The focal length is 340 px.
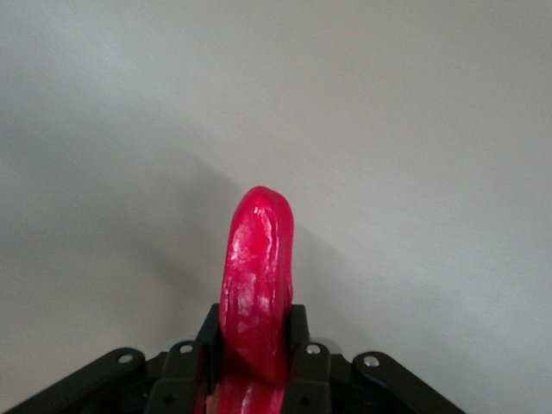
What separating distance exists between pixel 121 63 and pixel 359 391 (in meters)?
0.234

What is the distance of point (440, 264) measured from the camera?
237 mm

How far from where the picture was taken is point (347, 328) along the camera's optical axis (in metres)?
0.234

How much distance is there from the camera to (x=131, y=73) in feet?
0.728

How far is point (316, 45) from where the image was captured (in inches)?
8.93

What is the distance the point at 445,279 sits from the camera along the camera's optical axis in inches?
9.37

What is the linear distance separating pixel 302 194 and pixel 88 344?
0.180m

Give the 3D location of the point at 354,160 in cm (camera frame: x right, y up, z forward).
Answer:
(5.3, 3.5, 23.1)

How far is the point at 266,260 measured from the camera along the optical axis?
0.434ft

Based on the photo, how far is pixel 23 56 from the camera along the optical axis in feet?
0.716

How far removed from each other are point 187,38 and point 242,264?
6.70 inches

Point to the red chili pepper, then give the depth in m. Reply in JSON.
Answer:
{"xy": [256, 284], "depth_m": 0.132}

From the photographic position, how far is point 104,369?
104 millimetres

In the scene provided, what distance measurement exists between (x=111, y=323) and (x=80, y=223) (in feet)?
0.233

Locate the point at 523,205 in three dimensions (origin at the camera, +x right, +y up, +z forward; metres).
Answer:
(0.177, 0.004, 0.239)
